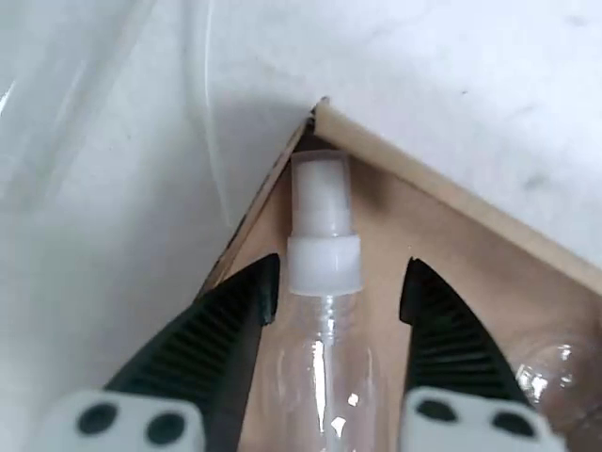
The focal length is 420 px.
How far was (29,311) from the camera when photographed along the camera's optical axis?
169 millimetres

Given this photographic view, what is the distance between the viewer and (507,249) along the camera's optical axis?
0.526ft

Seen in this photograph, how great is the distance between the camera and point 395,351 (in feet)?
0.569

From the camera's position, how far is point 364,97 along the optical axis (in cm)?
15.3

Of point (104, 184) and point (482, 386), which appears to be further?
point (104, 184)

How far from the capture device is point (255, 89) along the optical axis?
0.156 m

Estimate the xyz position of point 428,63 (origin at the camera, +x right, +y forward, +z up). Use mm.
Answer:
(40, 149, 57)

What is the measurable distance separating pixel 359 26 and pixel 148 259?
11.8cm

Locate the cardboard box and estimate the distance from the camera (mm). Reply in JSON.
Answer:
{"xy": [451, 183], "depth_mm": 157}

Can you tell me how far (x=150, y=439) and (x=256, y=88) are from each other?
0.121 m

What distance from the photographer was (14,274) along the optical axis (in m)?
0.166

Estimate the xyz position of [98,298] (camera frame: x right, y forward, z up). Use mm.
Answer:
(-86, 171, -29)

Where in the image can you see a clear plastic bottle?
[324, 377]

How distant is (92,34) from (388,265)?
13.6 centimetres

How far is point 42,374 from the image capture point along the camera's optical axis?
176 mm

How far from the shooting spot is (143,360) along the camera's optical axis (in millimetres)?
91

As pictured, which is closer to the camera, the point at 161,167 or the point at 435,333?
the point at 435,333

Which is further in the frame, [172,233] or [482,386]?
[172,233]

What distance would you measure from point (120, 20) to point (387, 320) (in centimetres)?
14.9
